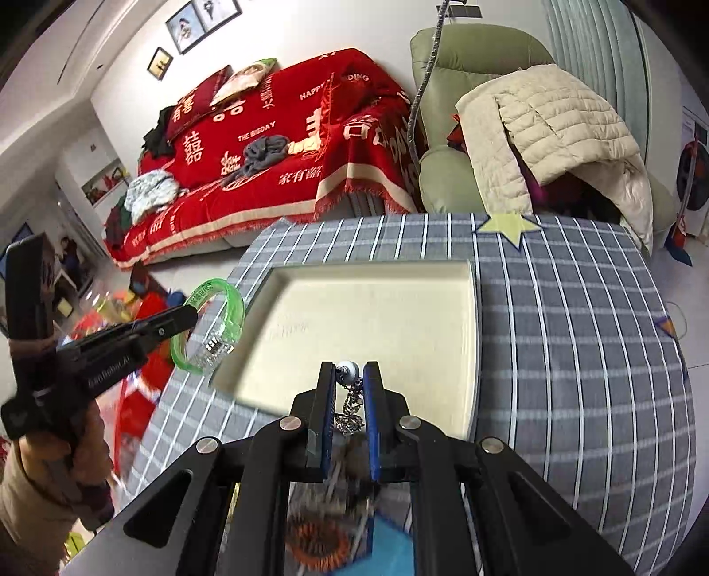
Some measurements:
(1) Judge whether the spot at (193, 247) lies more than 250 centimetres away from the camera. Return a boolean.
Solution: false
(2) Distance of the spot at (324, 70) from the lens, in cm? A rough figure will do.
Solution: The camera is 111 centimetres from the spot at (324, 70).
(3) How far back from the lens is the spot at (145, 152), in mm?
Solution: Around 1791 millimetres.
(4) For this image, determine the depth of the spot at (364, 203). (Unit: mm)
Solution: Approximately 1046 millimetres.
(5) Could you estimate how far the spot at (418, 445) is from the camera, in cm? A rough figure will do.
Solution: The spot at (418, 445) sits about 7 centimetres away.
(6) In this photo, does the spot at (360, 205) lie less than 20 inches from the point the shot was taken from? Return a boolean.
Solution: false
